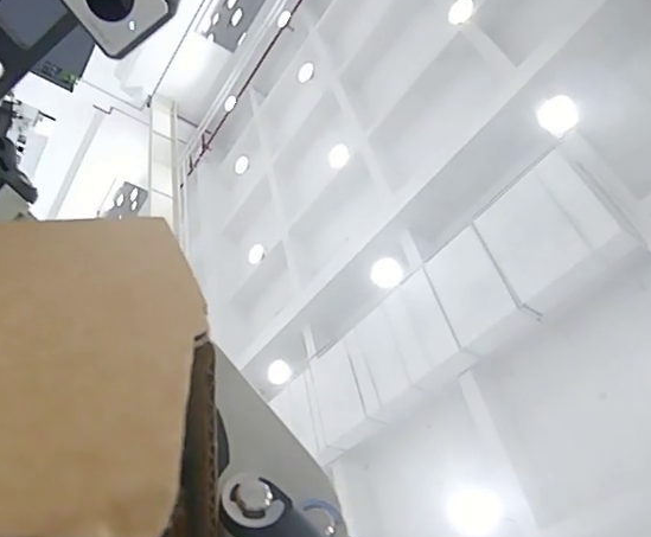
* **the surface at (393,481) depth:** 16.0 feet
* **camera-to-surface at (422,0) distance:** 23.6 feet
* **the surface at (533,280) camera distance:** 15.6 feet
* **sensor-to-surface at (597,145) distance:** 16.6 feet
